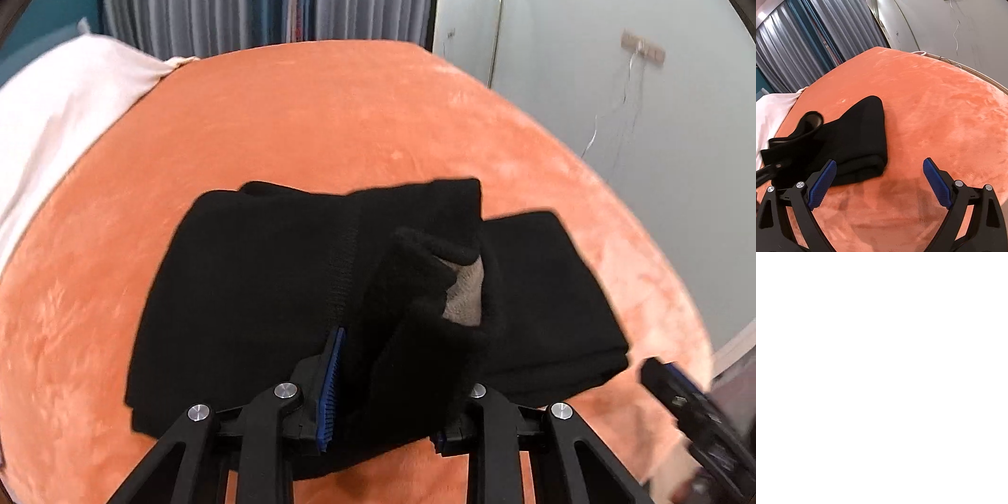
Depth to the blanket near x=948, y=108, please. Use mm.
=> 186 mm.
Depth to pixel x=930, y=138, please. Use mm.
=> 167 mm.
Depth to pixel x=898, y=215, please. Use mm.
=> 110 mm.
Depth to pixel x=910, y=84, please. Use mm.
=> 294 mm.
